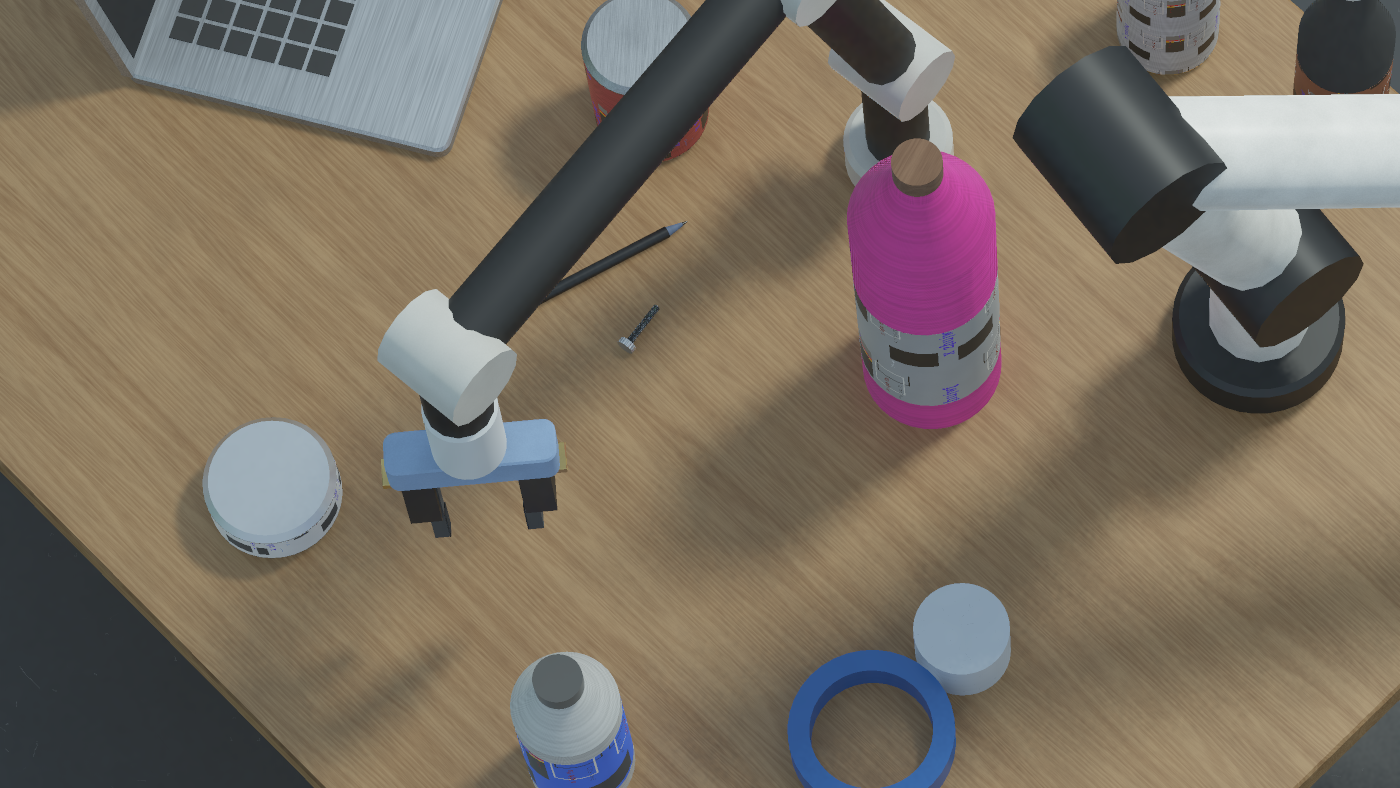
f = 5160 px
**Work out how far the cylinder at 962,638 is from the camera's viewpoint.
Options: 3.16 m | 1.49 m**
3.16 m

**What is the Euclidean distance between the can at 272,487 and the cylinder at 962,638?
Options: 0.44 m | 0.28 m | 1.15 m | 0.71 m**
0.44 m

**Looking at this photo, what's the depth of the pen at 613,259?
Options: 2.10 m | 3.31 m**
3.31 m

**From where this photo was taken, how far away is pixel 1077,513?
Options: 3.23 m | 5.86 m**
3.23 m

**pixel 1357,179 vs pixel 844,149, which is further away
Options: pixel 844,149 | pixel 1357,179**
pixel 844,149

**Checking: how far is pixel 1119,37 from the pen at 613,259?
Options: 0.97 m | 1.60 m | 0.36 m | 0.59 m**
0.36 m

